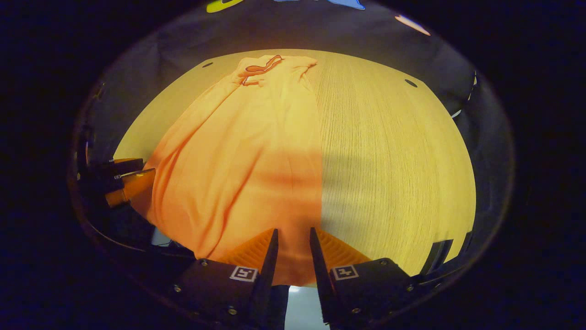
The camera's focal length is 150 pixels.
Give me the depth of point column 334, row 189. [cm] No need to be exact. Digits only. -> 16
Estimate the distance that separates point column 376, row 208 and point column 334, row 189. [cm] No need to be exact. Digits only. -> 6
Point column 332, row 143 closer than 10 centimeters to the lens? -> No
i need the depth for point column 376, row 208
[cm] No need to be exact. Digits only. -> 14
